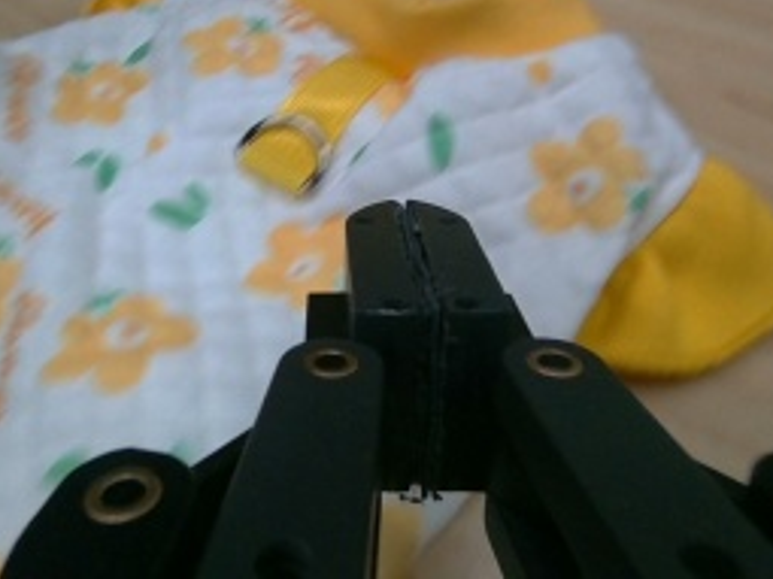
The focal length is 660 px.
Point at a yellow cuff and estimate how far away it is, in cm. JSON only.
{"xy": [713, 280], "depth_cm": 14.4}
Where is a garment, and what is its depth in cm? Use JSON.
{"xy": [4, 304], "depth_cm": 15.4}
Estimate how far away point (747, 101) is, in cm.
18.7
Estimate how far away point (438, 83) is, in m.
0.17
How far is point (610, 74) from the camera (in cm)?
16.0
